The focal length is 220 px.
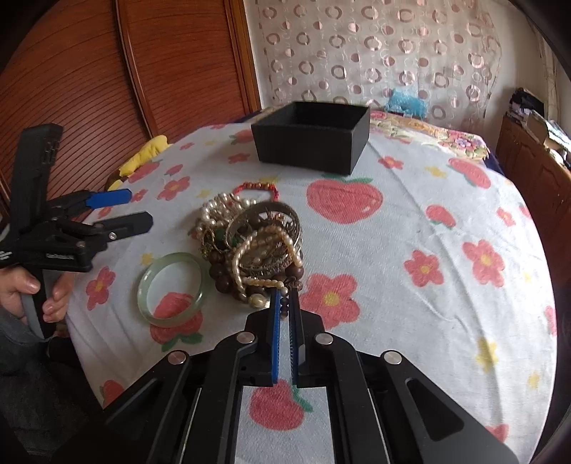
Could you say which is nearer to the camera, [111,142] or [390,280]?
[390,280]

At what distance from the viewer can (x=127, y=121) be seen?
2.143 feet

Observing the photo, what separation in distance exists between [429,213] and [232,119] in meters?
1.312

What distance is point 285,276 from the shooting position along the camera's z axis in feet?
0.481

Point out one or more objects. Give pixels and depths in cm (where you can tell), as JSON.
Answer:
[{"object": "dark bead strand", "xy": [284, 309]}, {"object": "black box", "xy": [311, 134], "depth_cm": 21.9}, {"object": "jade bangle", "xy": [171, 289]}]

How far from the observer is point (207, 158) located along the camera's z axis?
0.328 meters

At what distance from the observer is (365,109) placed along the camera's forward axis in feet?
0.863

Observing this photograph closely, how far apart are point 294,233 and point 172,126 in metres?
1.023

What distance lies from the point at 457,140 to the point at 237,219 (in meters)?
1.356

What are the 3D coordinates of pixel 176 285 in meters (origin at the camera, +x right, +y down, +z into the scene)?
(-0.092, 0.038, 0.169)

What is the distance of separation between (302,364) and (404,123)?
54.44 inches

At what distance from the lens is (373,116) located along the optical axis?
1106 mm

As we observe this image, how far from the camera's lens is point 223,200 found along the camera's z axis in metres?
0.201

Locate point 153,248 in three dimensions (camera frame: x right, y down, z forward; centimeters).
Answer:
(-13.8, 0.8, 20.3)

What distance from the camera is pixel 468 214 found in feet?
0.583

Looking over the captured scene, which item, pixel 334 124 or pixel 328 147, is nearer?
pixel 328 147

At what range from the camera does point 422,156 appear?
0.261m

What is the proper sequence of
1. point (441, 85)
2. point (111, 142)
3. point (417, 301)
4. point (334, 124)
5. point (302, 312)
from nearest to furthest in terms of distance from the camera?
1. point (302, 312)
2. point (417, 301)
3. point (334, 124)
4. point (111, 142)
5. point (441, 85)
